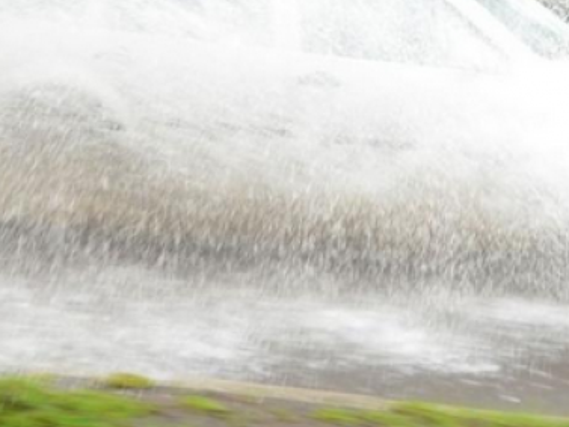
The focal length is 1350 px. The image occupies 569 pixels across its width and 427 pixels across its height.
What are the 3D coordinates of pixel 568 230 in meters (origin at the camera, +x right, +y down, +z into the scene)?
(1.43, 0.08, 6.75)

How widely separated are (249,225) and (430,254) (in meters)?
1.00

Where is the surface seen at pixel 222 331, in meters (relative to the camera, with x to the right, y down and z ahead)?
(-0.28, 0.53, 6.12)

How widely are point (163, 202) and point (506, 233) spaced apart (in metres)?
1.88

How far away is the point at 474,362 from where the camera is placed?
19.0 ft

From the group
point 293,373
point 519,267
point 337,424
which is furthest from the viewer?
point 519,267

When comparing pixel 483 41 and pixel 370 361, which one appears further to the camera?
pixel 483 41

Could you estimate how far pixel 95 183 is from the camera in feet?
24.5

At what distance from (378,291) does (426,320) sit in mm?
456

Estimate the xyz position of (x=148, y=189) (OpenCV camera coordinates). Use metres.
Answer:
(-0.73, -0.13, 7.38)

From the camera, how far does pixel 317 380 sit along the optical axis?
5.57m

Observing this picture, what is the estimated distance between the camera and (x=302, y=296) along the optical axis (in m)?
6.62

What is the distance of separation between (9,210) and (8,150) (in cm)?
35

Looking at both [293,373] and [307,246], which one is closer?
[293,373]

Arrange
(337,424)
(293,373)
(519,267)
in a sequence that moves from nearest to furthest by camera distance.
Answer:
(337,424) < (293,373) < (519,267)

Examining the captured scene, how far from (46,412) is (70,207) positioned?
3175 mm

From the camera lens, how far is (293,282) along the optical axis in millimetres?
6808

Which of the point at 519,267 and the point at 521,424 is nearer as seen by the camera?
the point at 521,424

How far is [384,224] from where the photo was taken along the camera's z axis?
695 centimetres

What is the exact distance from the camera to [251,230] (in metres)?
7.27

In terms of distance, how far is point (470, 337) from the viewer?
6.08 meters

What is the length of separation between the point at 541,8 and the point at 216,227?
7.59ft

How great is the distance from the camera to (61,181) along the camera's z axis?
753 cm
